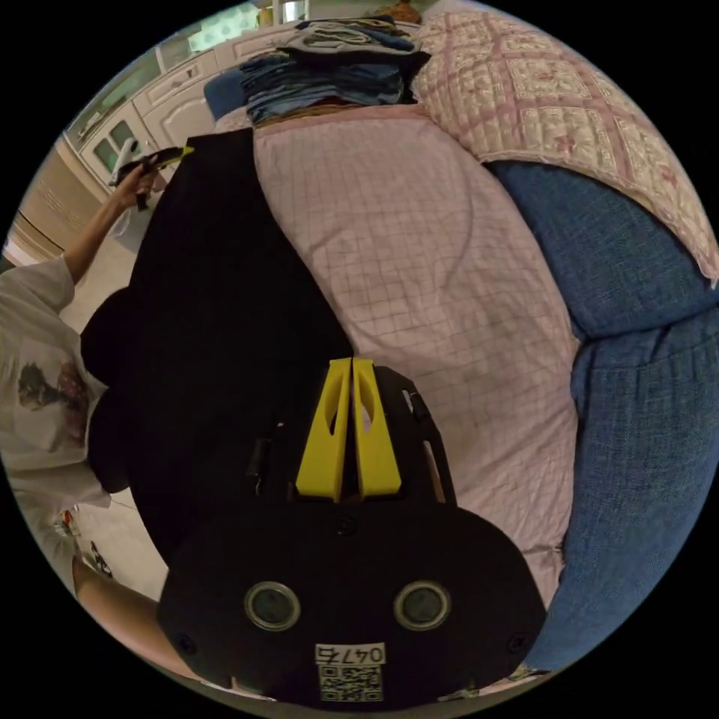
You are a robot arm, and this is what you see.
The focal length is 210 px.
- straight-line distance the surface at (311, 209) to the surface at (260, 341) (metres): 0.302
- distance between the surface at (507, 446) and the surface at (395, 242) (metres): 0.436
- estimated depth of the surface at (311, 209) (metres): 0.364
